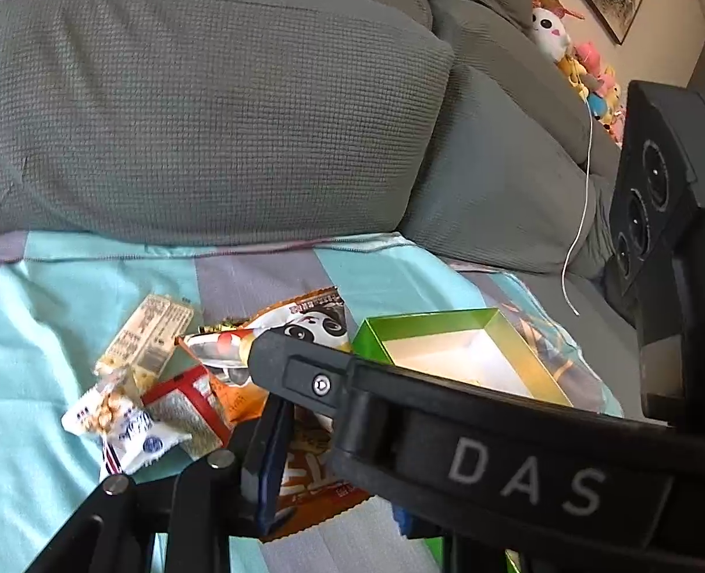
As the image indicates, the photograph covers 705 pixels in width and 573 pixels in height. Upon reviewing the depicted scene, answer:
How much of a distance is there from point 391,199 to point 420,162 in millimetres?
87

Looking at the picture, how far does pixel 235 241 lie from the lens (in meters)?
0.42

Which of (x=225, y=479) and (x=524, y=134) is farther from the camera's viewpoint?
(x=524, y=134)

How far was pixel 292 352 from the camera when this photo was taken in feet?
0.30

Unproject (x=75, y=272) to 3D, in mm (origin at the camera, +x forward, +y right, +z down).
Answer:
(298, -295, -19)

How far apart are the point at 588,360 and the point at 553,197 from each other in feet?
1.16

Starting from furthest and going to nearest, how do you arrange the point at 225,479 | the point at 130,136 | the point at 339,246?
1. the point at 339,246
2. the point at 130,136
3. the point at 225,479

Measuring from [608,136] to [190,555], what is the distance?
1.47 meters

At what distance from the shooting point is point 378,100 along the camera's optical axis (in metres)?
0.40

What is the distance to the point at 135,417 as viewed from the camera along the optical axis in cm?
18.2

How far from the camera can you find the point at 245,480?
71 mm

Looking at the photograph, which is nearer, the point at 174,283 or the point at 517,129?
the point at 174,283

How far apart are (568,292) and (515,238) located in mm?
302

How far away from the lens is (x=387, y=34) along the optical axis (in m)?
0.37

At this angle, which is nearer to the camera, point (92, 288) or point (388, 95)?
point (92, 288)

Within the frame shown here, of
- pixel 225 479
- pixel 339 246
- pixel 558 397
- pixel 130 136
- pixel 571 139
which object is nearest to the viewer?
pixel 225 479

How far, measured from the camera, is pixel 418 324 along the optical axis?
0.34 metres

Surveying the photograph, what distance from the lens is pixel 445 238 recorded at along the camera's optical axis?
61.6 cm

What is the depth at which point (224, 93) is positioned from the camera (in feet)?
1.04

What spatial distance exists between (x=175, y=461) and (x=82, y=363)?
0.12 m

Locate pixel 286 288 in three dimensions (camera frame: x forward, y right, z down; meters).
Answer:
(0.399, -0.074, 0.002)

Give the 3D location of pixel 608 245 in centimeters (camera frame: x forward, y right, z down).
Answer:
(98.3, 87.1, -15.0)

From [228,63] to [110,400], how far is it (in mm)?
332
